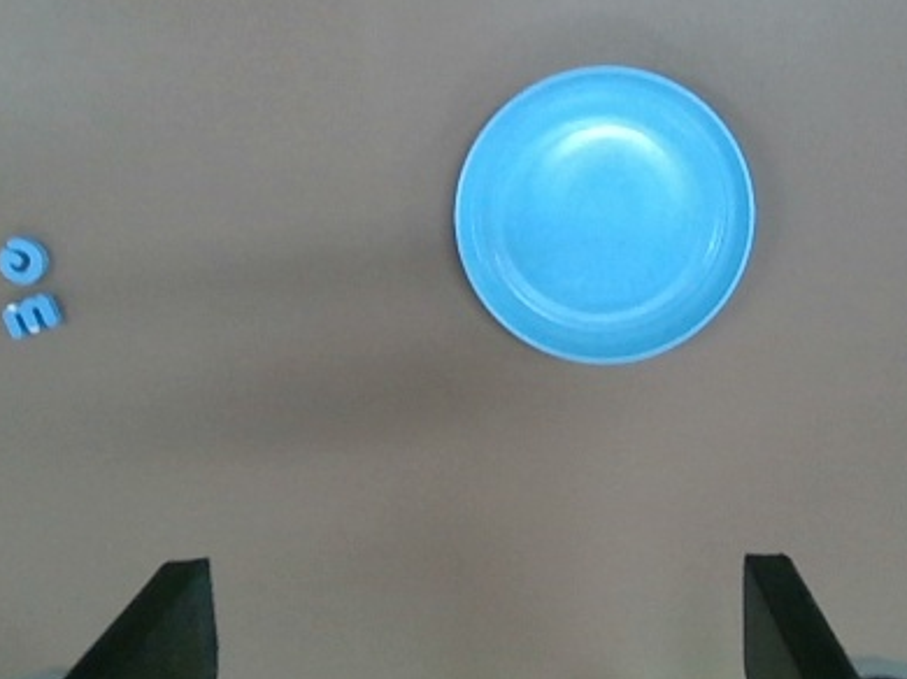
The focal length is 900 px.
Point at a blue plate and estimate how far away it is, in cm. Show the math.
Location: (608, 194)
Opposite edges: (456, 215), (754, 215)
Apparent span = 754 - 456 = 298 px
Real span ≈ 19.7 cm
Distance = focal length * real span / apparent span = 900 * 19.7 / 298 = 59.5 cm
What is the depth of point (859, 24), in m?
0.593
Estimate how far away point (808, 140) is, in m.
0.608
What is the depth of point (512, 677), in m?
0.682
